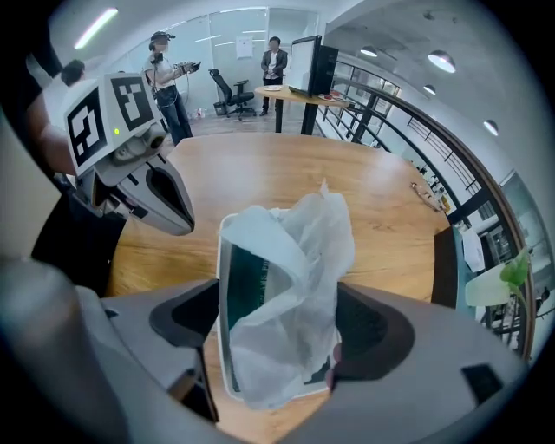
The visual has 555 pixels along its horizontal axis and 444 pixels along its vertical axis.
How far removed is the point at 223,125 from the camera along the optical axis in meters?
2.082

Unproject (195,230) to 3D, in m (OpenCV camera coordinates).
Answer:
(-0.151, 0.021, 0.221)

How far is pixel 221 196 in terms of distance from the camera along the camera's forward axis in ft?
0.856

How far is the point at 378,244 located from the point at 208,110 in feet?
12.180

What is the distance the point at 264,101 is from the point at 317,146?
2991 millimetres

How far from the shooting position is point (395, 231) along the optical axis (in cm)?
23.4

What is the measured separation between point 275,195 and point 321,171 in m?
0.144

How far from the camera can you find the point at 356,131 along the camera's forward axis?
1193mm

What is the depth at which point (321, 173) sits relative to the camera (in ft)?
1.012

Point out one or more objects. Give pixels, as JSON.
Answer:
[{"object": "white tissue", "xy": [300, 270]}, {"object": "holder", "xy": [223, 303]}, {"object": "dark-green pack", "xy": [249, 278]}]

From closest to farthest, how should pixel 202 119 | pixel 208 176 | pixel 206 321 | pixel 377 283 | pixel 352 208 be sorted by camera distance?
pixel 206 321, pixel 377 283, pixel 352 208, pixel 208 176, pixel 202 119

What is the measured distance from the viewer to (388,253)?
209 millimetres

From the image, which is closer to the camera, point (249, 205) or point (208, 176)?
point (249, 205)

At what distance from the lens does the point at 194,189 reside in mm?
270

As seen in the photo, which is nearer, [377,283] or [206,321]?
[206,321]

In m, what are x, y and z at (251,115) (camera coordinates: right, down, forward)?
(-0.540, -2.175, 2.319)

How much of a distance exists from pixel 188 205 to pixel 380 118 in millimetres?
1569

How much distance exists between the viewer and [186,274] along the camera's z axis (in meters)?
0.181
